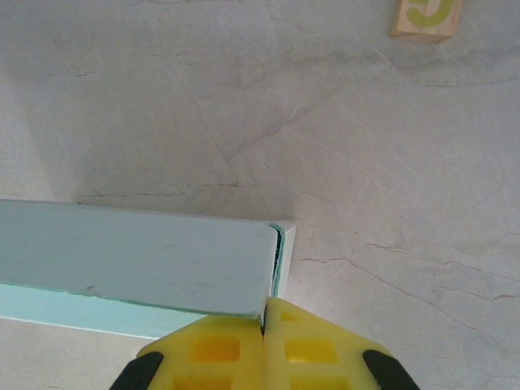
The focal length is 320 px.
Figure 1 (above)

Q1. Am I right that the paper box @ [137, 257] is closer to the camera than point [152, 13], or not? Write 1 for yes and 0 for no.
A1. 1

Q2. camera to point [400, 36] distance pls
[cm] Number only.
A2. 17.7

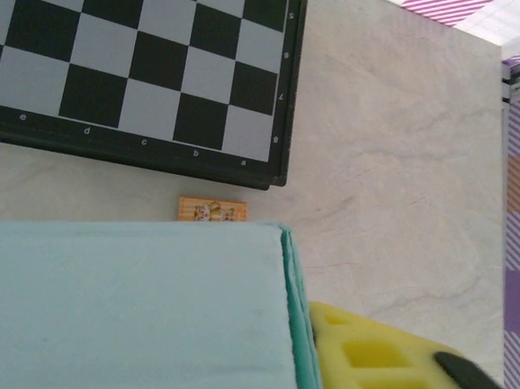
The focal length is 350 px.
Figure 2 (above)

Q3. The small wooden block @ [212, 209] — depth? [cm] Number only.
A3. 29.9

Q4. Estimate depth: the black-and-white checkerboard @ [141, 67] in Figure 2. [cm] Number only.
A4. 26.0

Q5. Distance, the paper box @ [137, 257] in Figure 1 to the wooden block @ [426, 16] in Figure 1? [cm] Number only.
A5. 17.9

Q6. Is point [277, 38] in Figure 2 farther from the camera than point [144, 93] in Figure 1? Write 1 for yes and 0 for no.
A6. 1

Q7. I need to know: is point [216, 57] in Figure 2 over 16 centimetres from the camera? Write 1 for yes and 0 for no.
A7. 1

